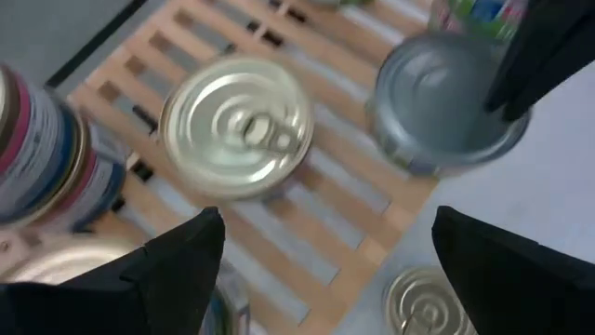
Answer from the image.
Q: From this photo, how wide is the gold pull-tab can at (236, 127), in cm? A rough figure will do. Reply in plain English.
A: The physical width of the gold pull-tab can at (236, 127) comes out to 8 centimetres.
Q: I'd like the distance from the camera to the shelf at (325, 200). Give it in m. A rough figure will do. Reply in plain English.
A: The shelf at (325, 200) sits 0.19 metres from the camera.
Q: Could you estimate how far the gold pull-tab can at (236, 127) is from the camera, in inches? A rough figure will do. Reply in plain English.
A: The gold pull-tab can at (236, 127) is at a depth of 7 inches.
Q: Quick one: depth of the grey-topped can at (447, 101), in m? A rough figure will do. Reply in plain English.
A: The grey-topped can at (447, 101) has a depth from the camera of 0.16 metres.
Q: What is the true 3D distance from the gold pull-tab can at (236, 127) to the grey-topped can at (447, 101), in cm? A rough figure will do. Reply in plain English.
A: Measured point to point, the gold pull-tab can at (236, 127) and the grey-topped can at (447, 101) are 12 centimetres apart.
